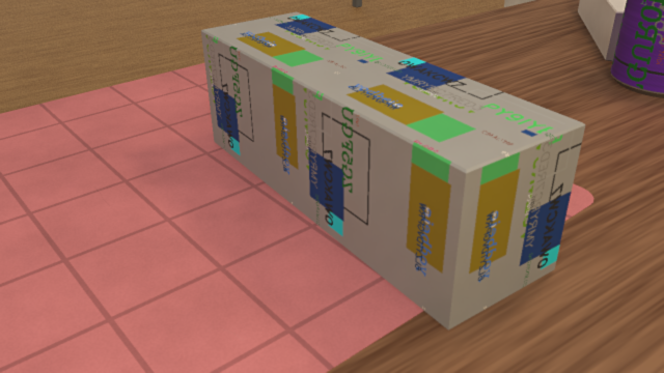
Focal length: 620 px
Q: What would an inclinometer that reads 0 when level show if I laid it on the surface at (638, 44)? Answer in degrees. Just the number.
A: 90
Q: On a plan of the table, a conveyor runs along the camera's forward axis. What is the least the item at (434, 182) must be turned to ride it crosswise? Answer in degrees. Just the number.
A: 55
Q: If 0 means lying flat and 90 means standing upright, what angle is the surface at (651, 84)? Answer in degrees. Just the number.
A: 90
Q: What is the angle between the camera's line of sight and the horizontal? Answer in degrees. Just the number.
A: 30
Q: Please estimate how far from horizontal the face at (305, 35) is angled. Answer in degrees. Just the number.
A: 0
